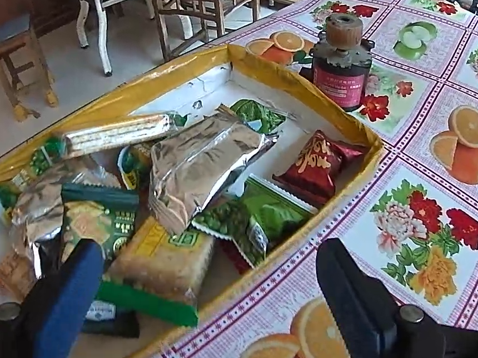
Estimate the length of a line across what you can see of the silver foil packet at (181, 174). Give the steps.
Actual span ≈ 8.7 cm
Endpoints: (149, 206), (239, 119)
Span in pixels = √((239 − 149)² + (206 − 119)²) = 125 px
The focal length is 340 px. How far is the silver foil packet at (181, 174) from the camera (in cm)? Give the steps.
Depth = focal length × actual span ÷ span in pixels = 340 × 8.7 ÷ 125 = 23.7 cm
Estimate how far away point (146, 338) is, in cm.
18.4
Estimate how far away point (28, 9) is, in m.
2.332
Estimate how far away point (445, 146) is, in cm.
26.1
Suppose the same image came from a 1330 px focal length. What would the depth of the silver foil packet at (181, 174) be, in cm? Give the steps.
Depth = focal length × actual span ÷ span in pixels = 1330 × 8.7 ÷ 125 = 92.6 cm
